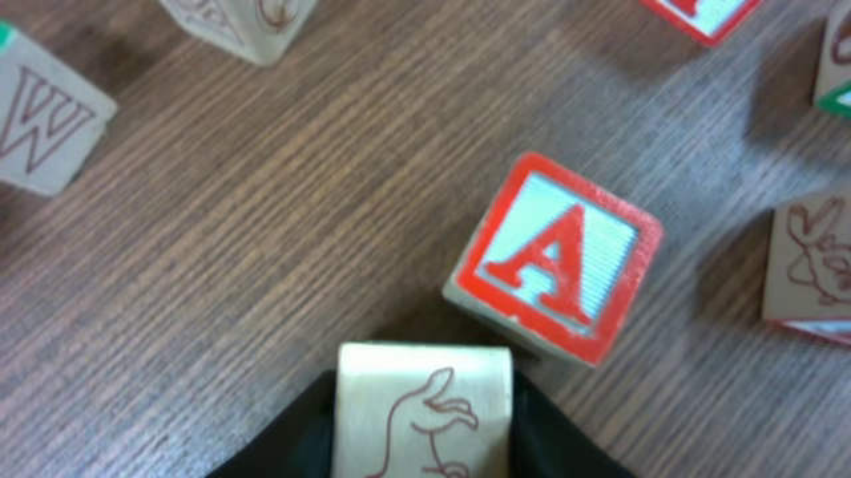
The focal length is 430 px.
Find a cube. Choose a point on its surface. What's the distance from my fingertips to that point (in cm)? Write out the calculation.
Where the fingertips would meet: at (422, 392), depth ≈ 9.5 cm
Cube: at (553, 264), depth ≈ 7.6 cm
Ahead = object depth - fingertip depth = 7.6 - 9.5 = -1.9 cm
Right of the fingertips ≈ 2.3 cm
Down from the fingertips ≈ -2.9 cm
Distance = sqrt(ahead^2 + right^2 + down^2) = sqrt((-1.9)^2 + 2.3^2 + (-2.9)^2) = 4.2 cm
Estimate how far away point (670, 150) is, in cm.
11.3
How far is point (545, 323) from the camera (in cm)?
7.4
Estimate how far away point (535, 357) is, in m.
0.102
